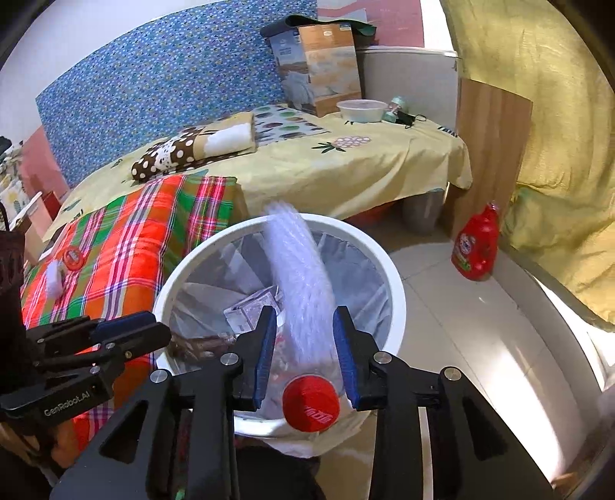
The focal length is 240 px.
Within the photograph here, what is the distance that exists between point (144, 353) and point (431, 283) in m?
0.877

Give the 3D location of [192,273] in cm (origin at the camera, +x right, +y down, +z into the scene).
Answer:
(-12.6, 2.1, 25.7)

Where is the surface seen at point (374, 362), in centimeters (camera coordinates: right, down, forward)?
(2.7, 3.8, 7.6)

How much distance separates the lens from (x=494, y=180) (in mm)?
585

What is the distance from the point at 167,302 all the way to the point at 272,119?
111.3 cm

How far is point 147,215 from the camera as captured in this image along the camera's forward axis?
1.130 feet

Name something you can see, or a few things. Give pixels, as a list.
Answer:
- blurred white foam roll (304, 277)

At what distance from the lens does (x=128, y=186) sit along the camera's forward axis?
728mm

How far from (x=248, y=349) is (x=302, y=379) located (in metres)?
0.047

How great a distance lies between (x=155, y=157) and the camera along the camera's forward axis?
26.43 inches

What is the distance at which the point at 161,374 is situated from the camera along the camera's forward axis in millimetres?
65

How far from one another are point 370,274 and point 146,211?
0.379 m

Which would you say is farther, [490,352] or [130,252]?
[490,352]

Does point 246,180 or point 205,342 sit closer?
point 205,342

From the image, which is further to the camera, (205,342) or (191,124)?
(191,124)

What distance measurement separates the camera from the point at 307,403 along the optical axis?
10.2 centimetres

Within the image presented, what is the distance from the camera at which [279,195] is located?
587 millimetres

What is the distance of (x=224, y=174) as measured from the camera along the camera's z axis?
60.4 cm
